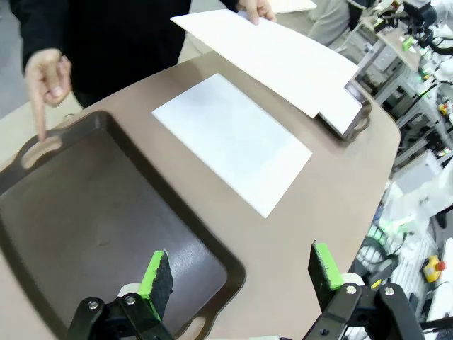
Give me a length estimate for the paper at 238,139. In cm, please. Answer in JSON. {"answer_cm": 29.9}
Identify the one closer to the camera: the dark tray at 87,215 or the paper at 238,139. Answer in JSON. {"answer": "dark tray"}
